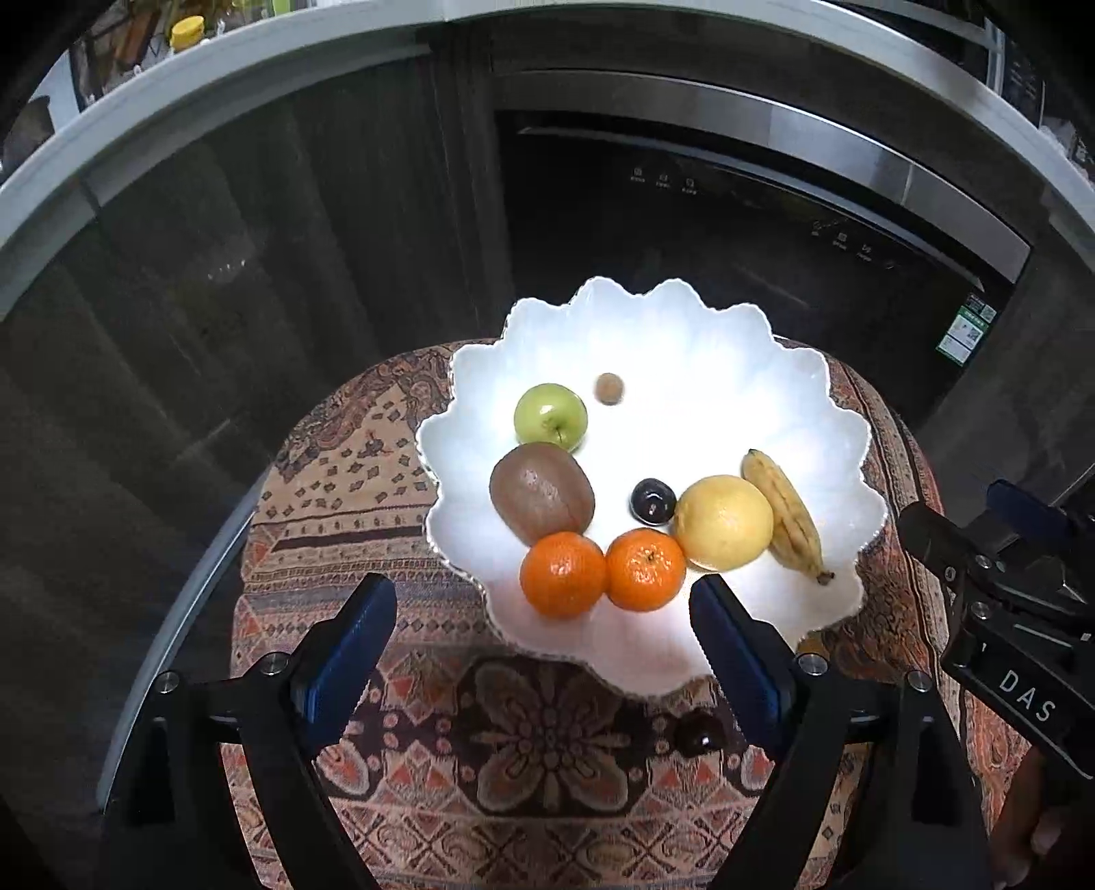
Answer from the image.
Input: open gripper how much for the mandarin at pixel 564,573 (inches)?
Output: 1.8 inches
